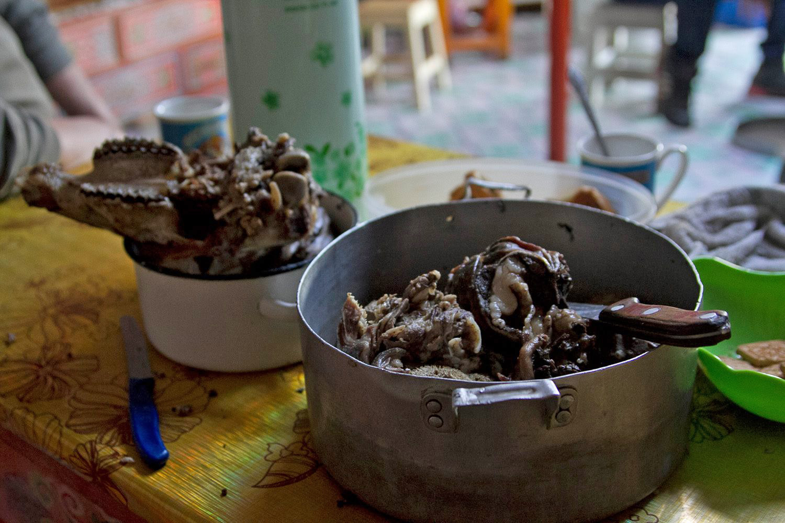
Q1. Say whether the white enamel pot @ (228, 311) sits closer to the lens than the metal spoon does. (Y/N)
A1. Y

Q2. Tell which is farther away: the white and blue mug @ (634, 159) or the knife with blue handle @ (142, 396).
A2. the white and blue mug

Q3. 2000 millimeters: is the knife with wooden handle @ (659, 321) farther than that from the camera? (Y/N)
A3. N

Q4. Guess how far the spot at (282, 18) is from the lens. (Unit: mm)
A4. 1025 millimeters

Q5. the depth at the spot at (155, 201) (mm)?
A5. 897 millimeters

